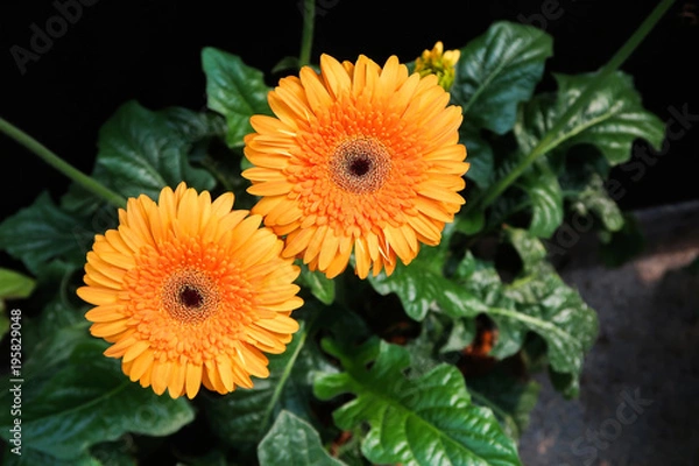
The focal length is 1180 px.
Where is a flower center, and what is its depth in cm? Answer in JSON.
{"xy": [360, 166], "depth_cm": 51.2}
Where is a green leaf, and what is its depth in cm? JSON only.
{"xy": [532, 306], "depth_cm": 69.6}
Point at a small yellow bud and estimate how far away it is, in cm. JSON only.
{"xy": [438, 64], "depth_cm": 53.8}
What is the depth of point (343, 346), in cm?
67.2
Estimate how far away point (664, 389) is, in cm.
86.2
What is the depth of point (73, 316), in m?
0.685
